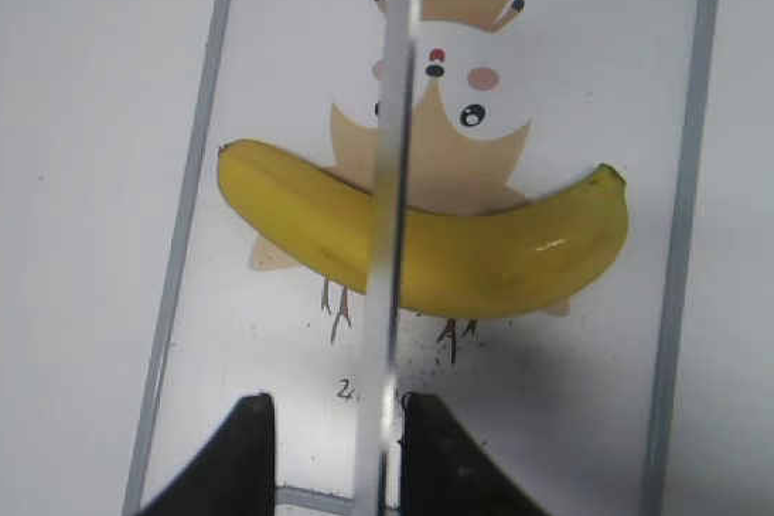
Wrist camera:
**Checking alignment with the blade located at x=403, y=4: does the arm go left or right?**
right

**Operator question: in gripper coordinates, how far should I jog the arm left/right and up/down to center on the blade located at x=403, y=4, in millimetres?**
right 31 mm, up 72 mm

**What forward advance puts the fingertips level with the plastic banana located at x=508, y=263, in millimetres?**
roughly 137 mm

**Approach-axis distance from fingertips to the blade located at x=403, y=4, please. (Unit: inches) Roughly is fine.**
roughly 9 in

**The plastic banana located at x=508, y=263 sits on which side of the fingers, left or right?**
right

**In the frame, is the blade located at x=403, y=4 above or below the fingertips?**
above

